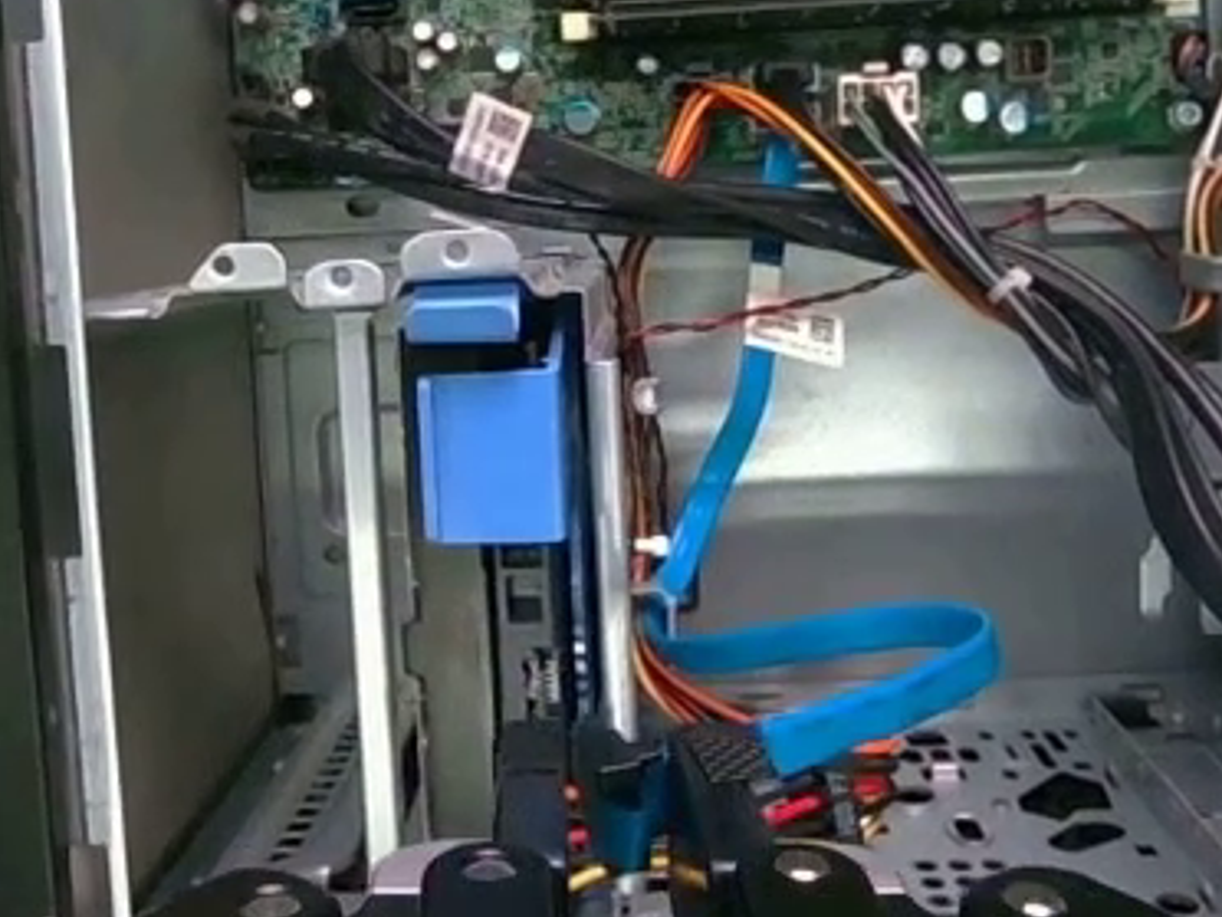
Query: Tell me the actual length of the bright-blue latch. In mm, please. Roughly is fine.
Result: I'd say 41 millimeters.
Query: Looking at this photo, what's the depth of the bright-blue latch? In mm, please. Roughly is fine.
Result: Estimated at 198 millimeters.
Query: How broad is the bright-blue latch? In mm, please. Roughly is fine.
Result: Best guess: 24 millimeters.
